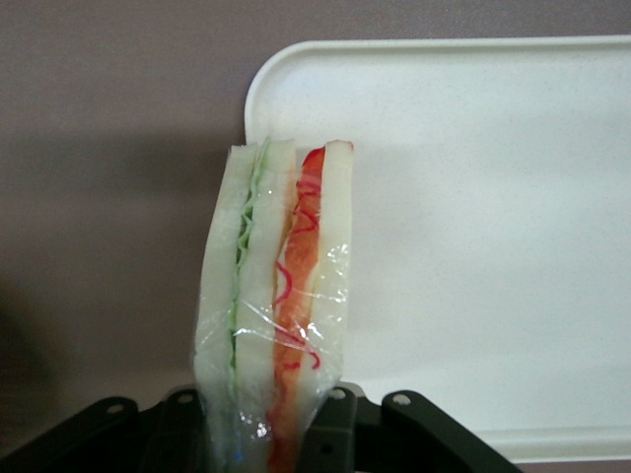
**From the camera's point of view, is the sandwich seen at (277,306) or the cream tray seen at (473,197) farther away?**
cream tray

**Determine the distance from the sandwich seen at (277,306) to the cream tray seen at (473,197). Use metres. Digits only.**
0.147

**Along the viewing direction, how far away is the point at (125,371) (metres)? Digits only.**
0.254

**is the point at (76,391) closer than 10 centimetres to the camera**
no

